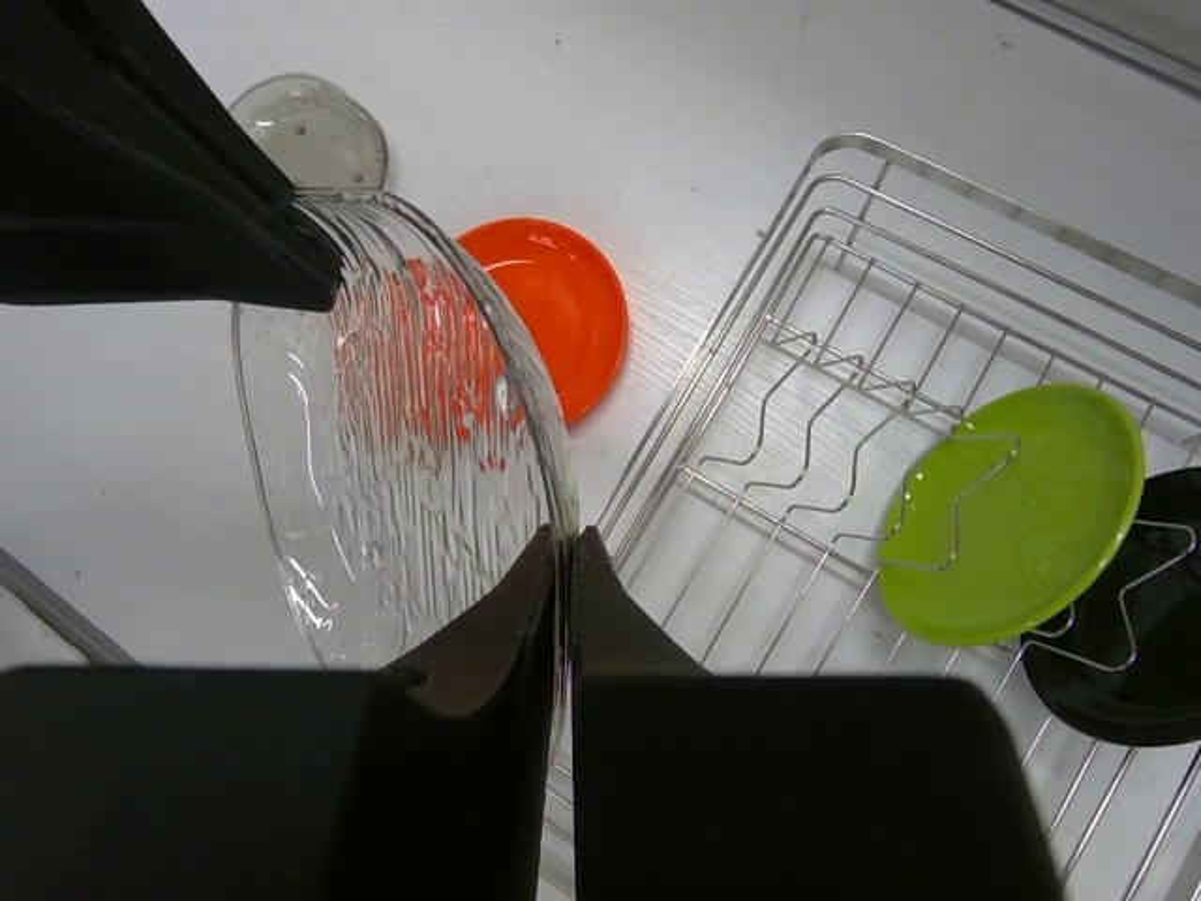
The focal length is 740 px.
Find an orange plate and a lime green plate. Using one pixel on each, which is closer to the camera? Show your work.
Orange plate: at (552, 273), depth ≈ 49.5 cm
Lime green plate: at (1044, 468), depth ≈ 36.1 cm
Compare the depths: 36.1 < 49.5
Closer to the camera: lime green plate
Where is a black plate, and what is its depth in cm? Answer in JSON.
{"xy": [1145, 704], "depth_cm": 33.0}
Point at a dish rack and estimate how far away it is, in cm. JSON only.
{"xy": [907, 295], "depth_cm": 46.6}
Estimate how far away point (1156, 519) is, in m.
0.375
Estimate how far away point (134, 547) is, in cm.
51.9
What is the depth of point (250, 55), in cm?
55.8
